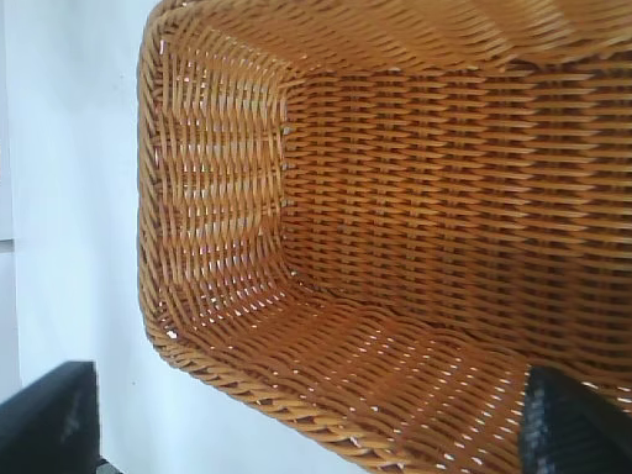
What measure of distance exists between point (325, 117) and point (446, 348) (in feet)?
0.460

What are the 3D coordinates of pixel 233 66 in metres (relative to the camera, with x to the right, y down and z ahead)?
(-0.044, -0.092, 0.340)

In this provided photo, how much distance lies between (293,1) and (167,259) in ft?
0.516

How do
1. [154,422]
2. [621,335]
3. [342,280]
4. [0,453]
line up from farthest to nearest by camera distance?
1. [154,422]
2. [342,280]
3. [621,335]
4. [0,453]

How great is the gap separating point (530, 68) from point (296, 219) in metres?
0.154

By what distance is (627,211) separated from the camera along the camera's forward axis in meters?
0.241

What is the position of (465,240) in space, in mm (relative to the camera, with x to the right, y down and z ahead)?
(68, 1, 289)

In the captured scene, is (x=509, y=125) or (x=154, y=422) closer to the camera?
(x=509, y=125)

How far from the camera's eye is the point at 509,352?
278 millimetres

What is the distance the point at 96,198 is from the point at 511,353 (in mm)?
404

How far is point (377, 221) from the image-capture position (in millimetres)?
324

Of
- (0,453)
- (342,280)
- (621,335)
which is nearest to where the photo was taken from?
(0,453)

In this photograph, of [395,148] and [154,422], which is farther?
[154,422]

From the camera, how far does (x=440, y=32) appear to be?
0.842 ft

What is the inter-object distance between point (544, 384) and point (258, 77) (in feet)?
0.907

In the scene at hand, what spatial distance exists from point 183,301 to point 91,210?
10.26 inches

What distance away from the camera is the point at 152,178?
0.339 metres

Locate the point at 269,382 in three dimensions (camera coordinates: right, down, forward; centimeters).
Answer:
(-2.0, 6.3, 27.6)

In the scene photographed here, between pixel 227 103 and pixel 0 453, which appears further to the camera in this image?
pixel 227 103

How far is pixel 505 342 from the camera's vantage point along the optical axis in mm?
280

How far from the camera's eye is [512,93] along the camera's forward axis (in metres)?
0.272

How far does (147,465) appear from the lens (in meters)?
0.523

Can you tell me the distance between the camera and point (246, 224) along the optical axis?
369mm
